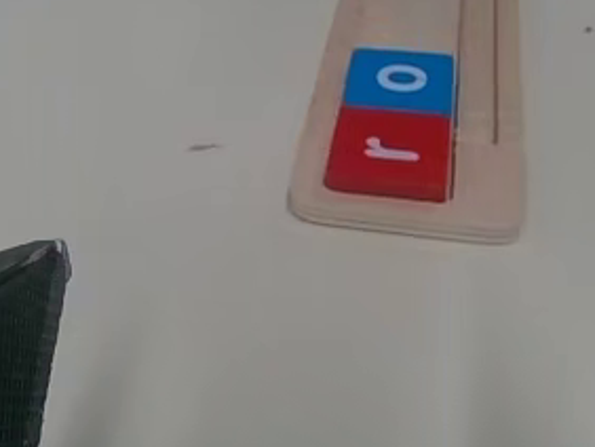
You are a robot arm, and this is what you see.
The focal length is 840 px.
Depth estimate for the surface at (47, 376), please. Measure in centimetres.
9.8 cm

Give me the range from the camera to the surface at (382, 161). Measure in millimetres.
212 mm

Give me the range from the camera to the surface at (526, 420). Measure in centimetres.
17.0 cm

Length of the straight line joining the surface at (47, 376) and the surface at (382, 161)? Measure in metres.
0.129 m

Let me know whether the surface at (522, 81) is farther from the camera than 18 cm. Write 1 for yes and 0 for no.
1

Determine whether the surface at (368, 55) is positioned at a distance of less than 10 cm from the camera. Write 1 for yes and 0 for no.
0

